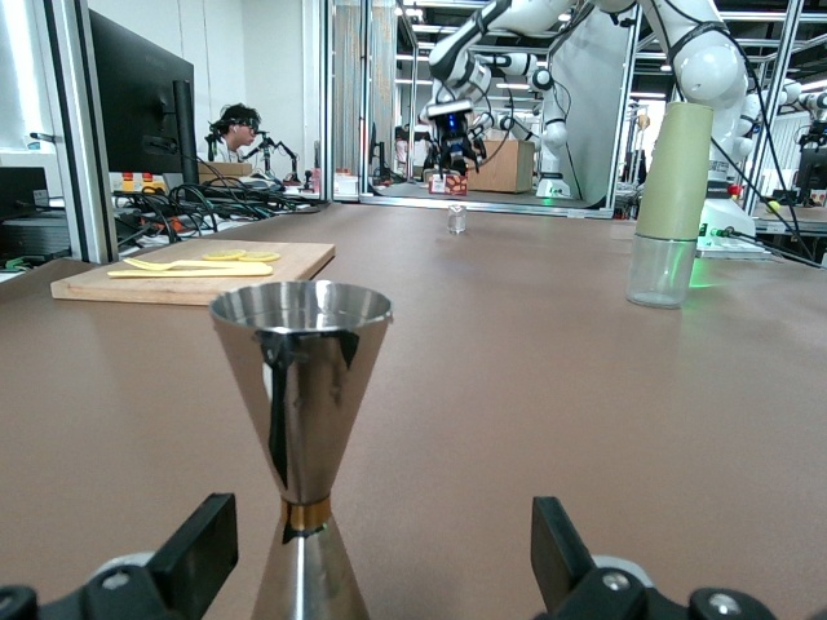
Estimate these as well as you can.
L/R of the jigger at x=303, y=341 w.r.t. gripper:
Left
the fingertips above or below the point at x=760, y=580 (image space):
Above
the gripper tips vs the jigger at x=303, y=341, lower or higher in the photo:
Lower
